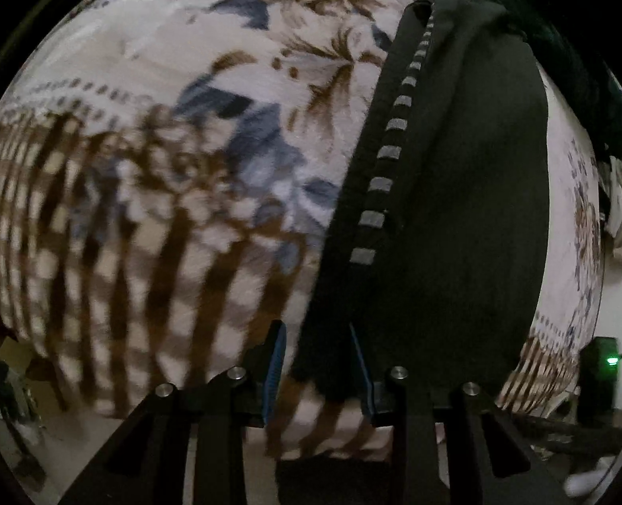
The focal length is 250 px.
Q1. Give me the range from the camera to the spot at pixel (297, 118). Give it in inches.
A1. around 5.1 in

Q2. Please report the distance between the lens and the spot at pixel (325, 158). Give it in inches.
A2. around 5.2 in

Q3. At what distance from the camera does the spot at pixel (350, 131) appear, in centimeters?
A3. around 13.6 cm

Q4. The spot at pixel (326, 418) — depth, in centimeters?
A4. around 12.9 cm

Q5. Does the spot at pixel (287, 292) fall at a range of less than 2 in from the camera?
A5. no

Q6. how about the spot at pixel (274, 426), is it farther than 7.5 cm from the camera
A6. yes

